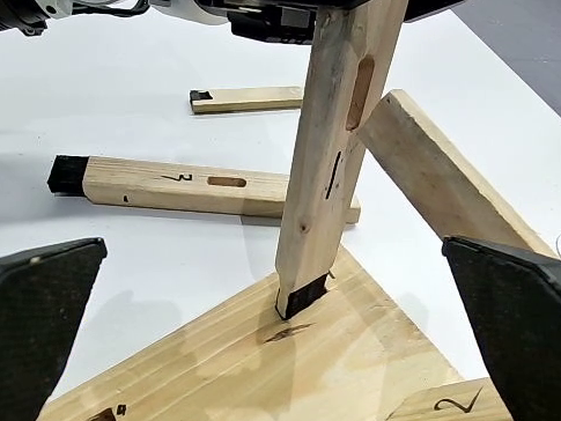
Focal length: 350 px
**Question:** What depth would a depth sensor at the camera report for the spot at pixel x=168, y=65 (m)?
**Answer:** About 0.423 m.

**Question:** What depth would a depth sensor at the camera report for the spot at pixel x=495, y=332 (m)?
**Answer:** About 0.077 m.

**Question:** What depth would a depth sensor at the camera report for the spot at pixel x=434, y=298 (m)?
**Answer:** About 0.276 m.

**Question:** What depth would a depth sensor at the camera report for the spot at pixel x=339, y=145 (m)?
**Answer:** About 0.167 m.

